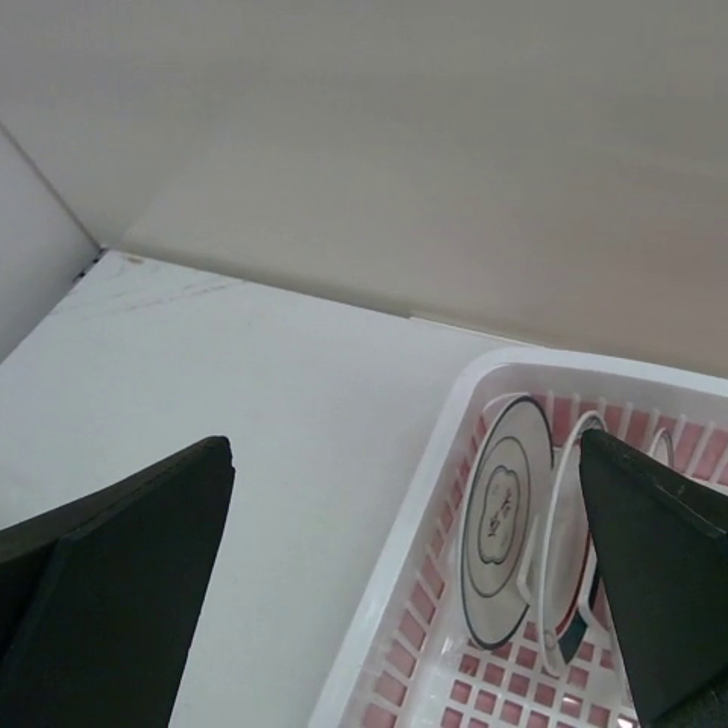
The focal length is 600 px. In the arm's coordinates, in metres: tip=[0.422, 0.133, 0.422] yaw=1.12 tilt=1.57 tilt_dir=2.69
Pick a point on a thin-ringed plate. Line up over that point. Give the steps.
Thin-ringed plate: pixel (516, 458)
Where the gripper would land: (487, 722)
Error right in the image ~ 0.038 m
Error up in the image ~ 0.160 m
Image right, in the arm's axes = (cos(yaw), sin(yaw)) = (cos(1.12), sin(1.12)) = (0.436, 0.900)
Image up, in the arm's axes = (-sin(yaw), cos(yaw)) = (-0.900, 0.436)
Move = error right * image right + error up * image up = 0.038 * (0.436, 0.900) + 0.160 * (-0.900, 0.436) = (-0.127, 0.104) m
Target = tip + move = (0.422, 0.133) + (-0.127, 0.104) = (0.295, 0.237) m
Distance to move = sqrt((-0.127)**2 + 0.104**2) = 0.164 m
Already lined up (within 0.02 m)? 0.164 >= 0.02, so no
